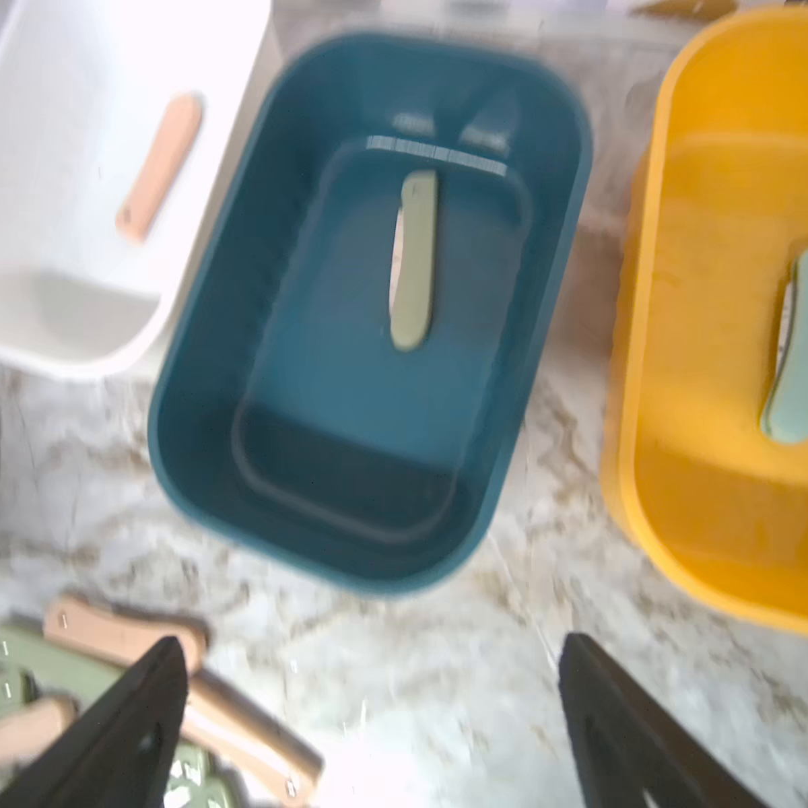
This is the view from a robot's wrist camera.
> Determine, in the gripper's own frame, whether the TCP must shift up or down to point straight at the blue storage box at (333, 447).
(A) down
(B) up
A
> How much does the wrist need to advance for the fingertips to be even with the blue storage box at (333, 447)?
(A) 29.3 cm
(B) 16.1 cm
B
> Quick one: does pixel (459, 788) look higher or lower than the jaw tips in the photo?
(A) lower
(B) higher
A
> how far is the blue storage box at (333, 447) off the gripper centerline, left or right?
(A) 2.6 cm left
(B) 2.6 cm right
A
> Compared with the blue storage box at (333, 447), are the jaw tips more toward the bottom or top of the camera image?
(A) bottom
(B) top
A
